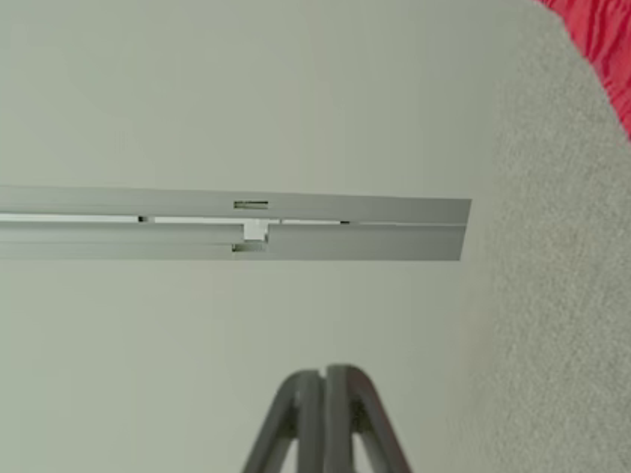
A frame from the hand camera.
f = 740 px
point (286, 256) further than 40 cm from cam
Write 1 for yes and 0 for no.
1
